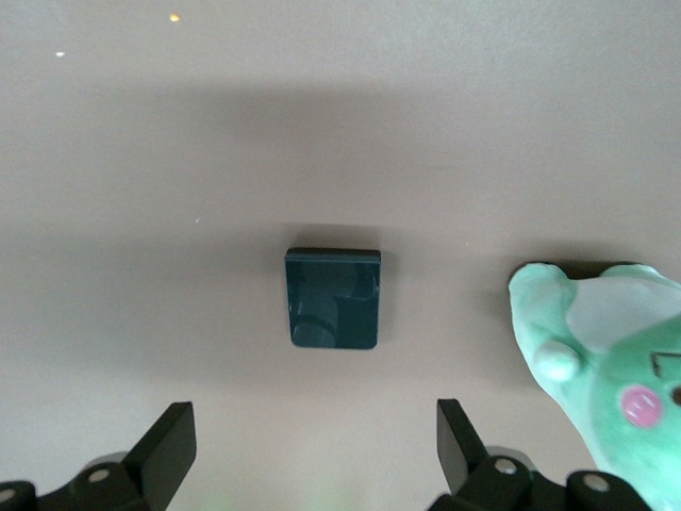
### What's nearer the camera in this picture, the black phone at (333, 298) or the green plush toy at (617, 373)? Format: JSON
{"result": "green plush toy"}

